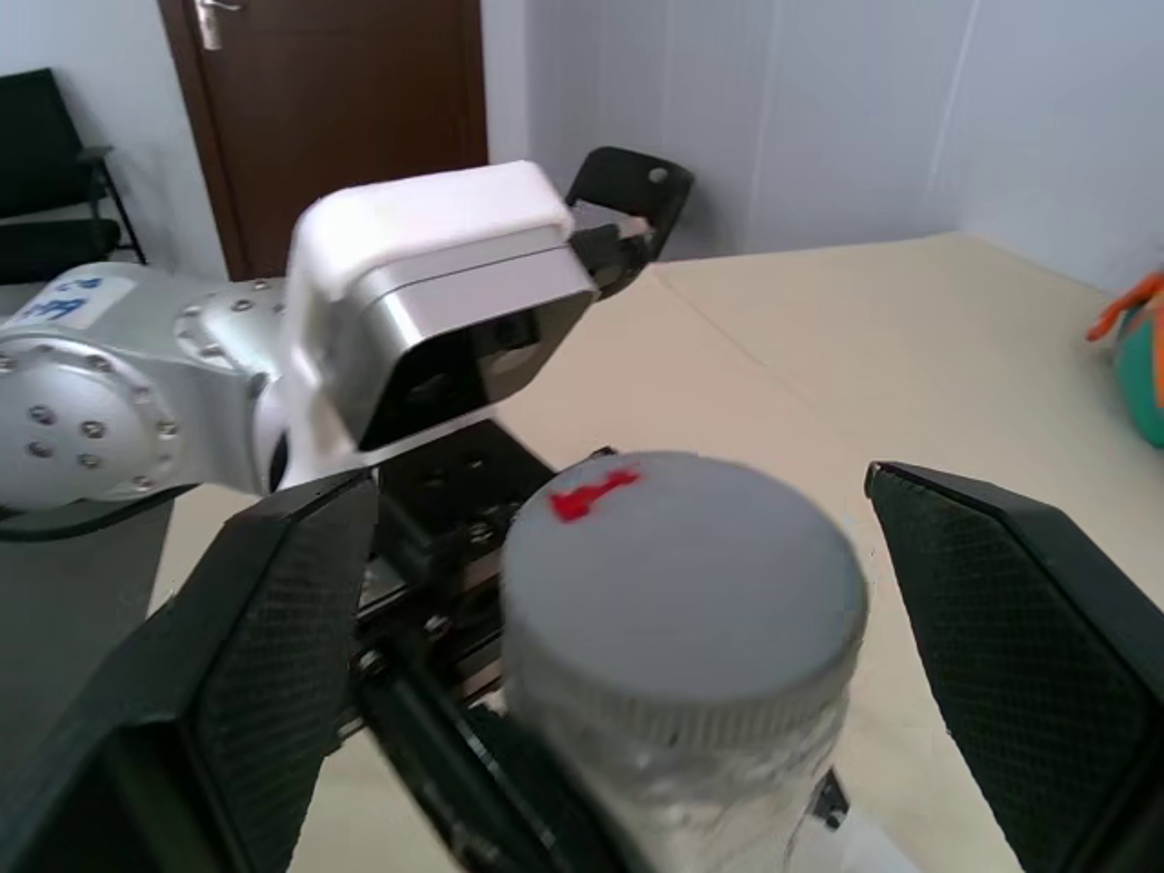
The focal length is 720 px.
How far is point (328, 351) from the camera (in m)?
0.126
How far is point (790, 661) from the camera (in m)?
0.081
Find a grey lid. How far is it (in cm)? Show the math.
Pixel: (693, 610)
Edge pixels: (501, 561), (859, 639)
Size in pixels = √((859 - 501)² + (639 - 561)²) = 366 px
Actual size ≈ 4.5 cm
Distance from the camera = focal length × actual size / size in pixels = 720 × 4.5 / 366 = 8.9 cm
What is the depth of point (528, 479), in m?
0.153
